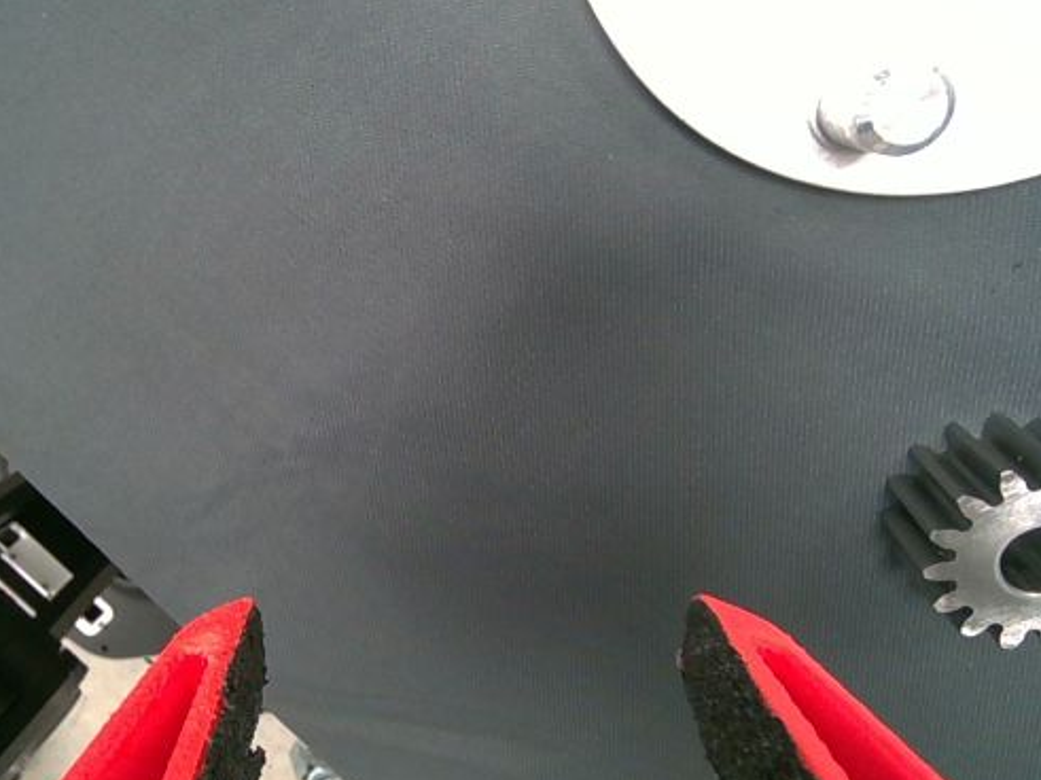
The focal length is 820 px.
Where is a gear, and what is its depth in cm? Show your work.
Location: (984, 513)
Edges: (980, 439), (980, 632)
Size in the image = 632 - 439 = 193 px
True size ≈ 3.9 cm
Distance = focal length · true size / size in the image = 820 · 3.9 / 193 = 16.6 cm
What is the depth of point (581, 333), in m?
0.179
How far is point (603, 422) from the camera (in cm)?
18.6
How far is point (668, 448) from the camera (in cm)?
18.6
